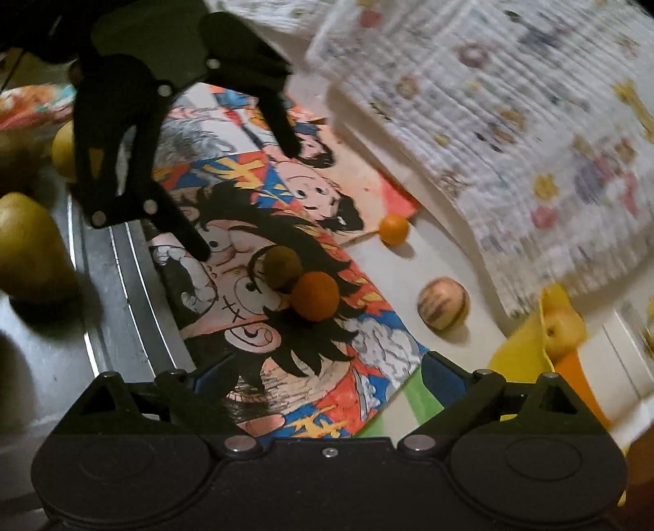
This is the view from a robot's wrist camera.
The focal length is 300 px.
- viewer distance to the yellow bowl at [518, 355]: 8.1 inches.
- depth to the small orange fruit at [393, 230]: 12.3 inches.
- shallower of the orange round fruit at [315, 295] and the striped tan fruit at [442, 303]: The orange round fruit.
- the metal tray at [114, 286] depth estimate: 6.1 inches.
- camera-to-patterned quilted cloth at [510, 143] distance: 9.9 inches.
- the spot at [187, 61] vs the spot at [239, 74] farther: The spot at [239, 74].
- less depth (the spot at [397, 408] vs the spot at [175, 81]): The spot at [175, 81].
